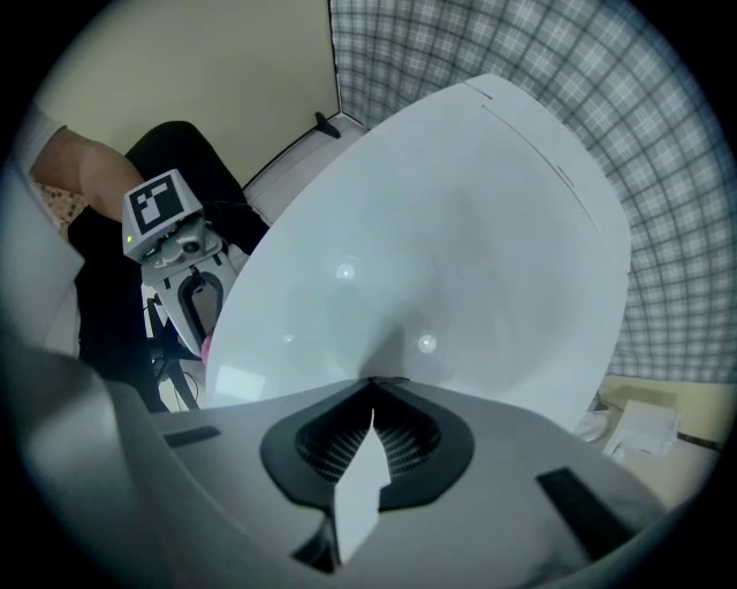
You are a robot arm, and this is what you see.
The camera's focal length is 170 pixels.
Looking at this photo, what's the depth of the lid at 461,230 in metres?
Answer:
0.129
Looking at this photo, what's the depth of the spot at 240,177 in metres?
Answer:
0.556
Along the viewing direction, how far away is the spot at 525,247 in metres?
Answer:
0.124
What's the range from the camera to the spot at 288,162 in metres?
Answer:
0.619
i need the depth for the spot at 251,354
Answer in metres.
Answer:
0.125
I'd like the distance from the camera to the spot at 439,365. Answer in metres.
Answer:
0.124
